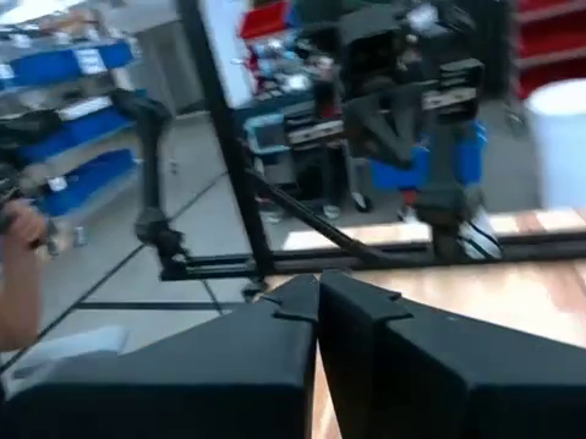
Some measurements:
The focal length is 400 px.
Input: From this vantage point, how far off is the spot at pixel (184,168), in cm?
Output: approx. 421.4 centimeters
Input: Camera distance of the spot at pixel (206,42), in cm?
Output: approx. 66.0 centimeters
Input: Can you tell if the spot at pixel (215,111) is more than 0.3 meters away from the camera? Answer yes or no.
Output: yes
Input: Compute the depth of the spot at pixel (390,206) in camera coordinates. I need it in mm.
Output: approx. 2398 millimeters
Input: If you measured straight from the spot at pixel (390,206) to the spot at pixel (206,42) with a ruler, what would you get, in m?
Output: approx. 1.898 meters
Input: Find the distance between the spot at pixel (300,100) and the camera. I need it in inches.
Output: approx. 99.4 inches
